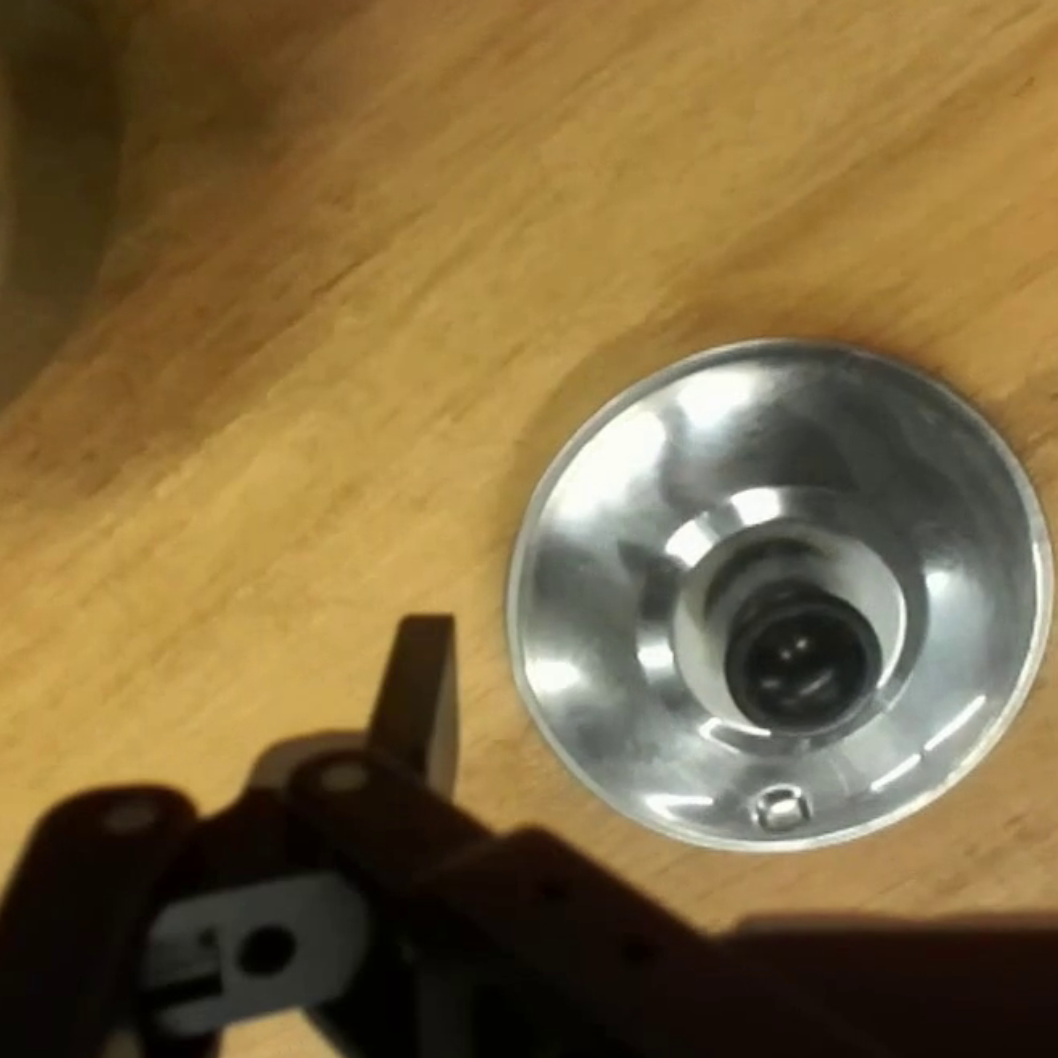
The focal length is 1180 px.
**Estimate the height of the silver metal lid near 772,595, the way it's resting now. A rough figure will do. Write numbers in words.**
three centimetres

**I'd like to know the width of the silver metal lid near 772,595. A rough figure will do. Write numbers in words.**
nine centimetres

